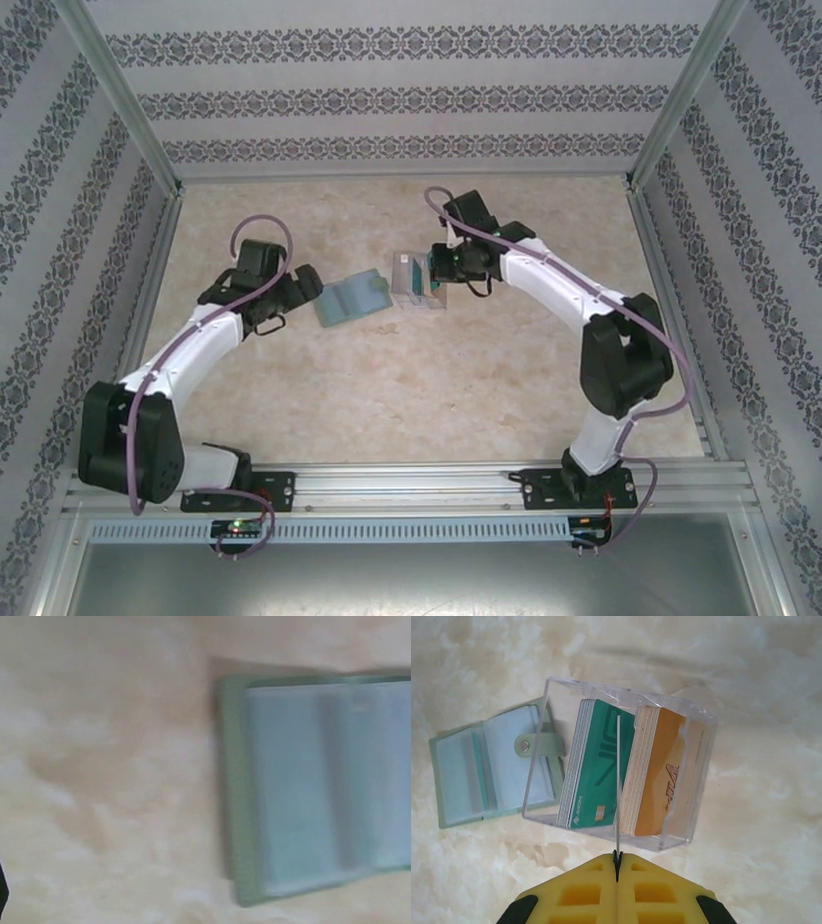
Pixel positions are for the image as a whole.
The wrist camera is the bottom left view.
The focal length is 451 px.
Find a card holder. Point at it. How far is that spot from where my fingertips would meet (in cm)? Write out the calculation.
Where the fingertips would meet: at (221, 875), depth ≈ 9.4 cm
Card holder: at (350, 777), depth ≈ 22.1 cm
Ahead = object depth − fingertip depth = 22.1 − 9.4 = 12.7 cm
Right of the fingertips ≈ 6.5 cm
Down from the fingertips ≈ -0.2 cm
Straight-line distance = √(ahead² + right² + down²) = √(12.7² + 6.5² + (-0.2)²) = 14.3 cm
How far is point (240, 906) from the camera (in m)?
0.194
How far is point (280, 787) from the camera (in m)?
0.205
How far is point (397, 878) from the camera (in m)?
0.239
